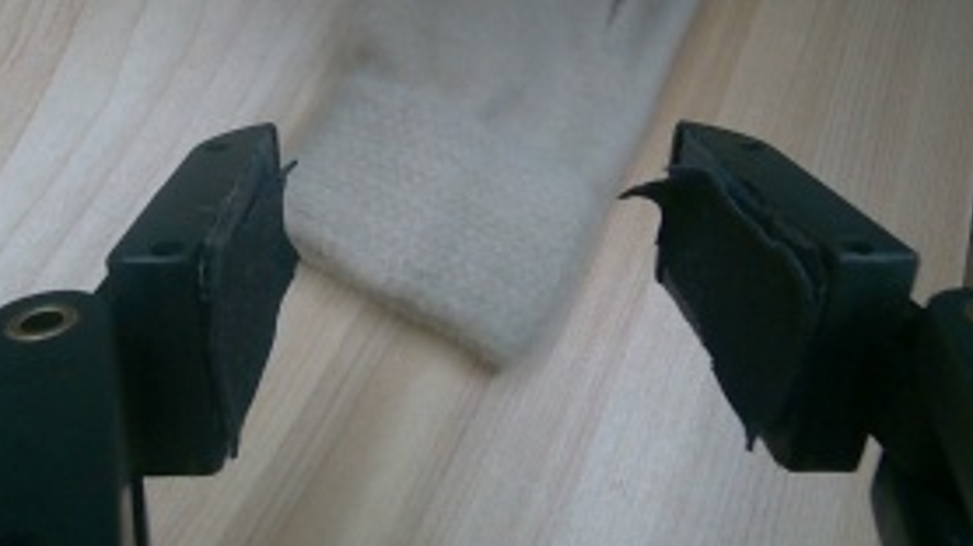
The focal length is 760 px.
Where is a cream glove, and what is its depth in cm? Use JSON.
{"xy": [463, 155], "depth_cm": 20.8}
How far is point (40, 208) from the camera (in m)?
0.18
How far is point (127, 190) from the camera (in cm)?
18.8
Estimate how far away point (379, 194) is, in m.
0.20
